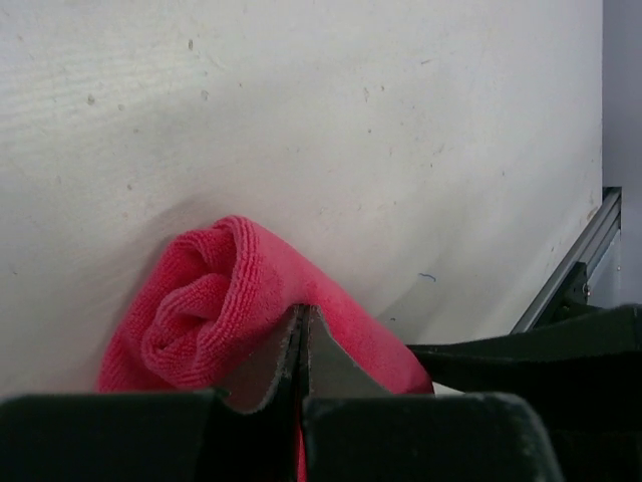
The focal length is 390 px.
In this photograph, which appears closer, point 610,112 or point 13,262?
point 13,262

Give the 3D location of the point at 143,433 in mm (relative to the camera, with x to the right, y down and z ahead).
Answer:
(-15, 15, 31)

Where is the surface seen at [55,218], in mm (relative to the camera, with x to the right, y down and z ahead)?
(-90, -9, 128)

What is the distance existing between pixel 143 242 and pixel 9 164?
4.7cm

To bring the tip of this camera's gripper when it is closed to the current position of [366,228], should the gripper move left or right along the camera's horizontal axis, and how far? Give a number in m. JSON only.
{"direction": "right", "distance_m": 0.031}

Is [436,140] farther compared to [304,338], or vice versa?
[436,140]

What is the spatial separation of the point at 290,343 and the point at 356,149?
14.3 cm

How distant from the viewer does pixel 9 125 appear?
117mm

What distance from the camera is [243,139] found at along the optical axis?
17.0 cm

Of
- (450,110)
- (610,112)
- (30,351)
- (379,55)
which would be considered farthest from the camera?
(610,112)

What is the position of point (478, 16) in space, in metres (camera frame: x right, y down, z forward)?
(0.113, -0.170, 0.288)

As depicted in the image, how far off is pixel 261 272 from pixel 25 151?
8.2 centimetres

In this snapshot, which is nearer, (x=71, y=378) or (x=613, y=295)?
(x=71, y=378)

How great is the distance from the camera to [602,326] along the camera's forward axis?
15.5 centimetres

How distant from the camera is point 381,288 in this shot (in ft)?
0.808

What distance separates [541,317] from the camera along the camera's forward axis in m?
0.438

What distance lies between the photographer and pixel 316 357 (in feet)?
0.298

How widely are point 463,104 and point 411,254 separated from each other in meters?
0.121

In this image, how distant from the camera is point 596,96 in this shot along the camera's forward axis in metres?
0.503

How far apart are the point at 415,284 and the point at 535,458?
0.805 ft

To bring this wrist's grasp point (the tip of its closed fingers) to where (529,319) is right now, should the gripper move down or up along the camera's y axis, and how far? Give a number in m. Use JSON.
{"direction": "down", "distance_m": 0.058}

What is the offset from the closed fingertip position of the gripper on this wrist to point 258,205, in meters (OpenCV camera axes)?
(-0.024, -0.042, 0.031)

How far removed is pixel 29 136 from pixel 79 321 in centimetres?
6.3

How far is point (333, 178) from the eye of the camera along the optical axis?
0.685 feet

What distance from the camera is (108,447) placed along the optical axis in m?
0.031

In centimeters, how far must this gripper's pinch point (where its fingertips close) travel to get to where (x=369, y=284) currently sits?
9.6

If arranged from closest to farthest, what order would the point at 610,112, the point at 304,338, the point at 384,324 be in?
the point at 304,338
the point at 384,324
the point at 610,112
